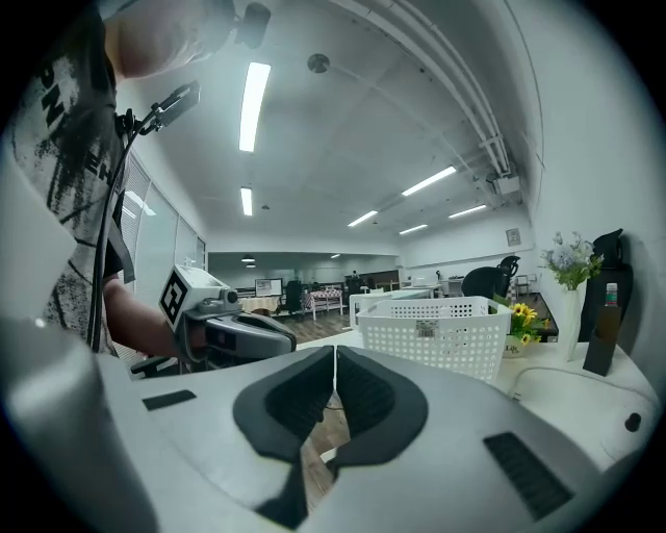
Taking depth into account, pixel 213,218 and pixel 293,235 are 9.2 feet apart.
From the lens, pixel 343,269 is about 20.0 feet away.
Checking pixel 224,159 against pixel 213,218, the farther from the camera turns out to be pixel 213,218.
